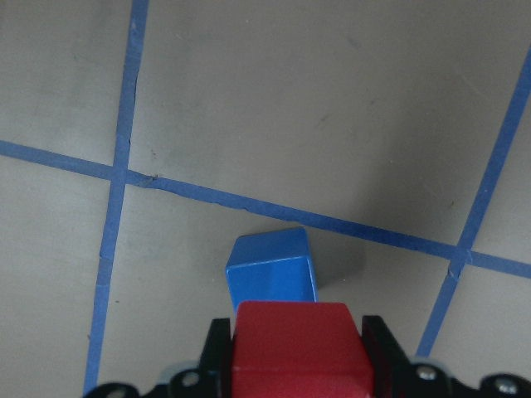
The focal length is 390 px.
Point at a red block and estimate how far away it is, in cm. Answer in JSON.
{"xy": [299, 350], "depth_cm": 13.8}
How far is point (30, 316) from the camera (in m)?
0.290
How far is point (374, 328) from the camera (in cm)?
14.2
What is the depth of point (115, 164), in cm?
25.7
